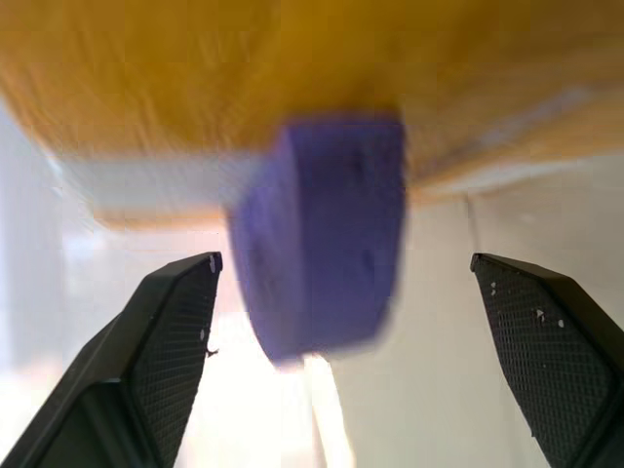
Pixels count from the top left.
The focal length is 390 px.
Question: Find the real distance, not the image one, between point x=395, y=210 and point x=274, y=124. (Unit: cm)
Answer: 2.7 cm

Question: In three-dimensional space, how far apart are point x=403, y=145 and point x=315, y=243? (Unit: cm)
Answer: 2.6 cm

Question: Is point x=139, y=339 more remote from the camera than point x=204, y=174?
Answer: no

